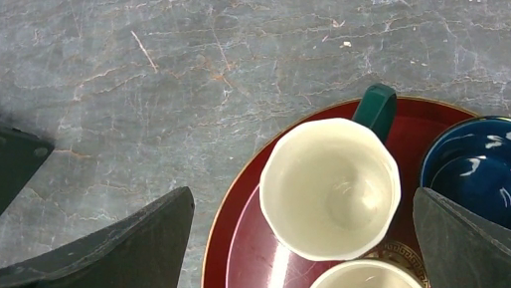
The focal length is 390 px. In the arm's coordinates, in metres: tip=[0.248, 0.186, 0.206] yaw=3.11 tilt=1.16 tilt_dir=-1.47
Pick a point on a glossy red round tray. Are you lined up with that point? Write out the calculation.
Glossy red round tray: at (255, 283)
Spot straight below the gripper: (365, 224)
Gap right in the image ≈ -0.101 m
Gap up in the image ≈ -0.047 m
Image right, in the arm's axes = (cos(yaw), sin(yaw)) = (cos(3.11), sin(3.11)) = (-1.000, 0.032)
Image up, in the arm's axes = (-sin(yaw), cos(yaw)) = (-0.032, -1.000)
Move = gap right · image right + gap up · image up = -0.101 · (-1.000, 0.032) + (-0.047) · (-0.032, -1.000) = (0.103, 0.044) m
New position = tip + move = (0.248, 0.186) + (0.103, 0.044) = (0.351, 0.230) m
Distance to move = √(0.103² + 0.044²) = 0.112 m
Lined up (within 0.02 m)? 0.112 ≥ 0.02, so no
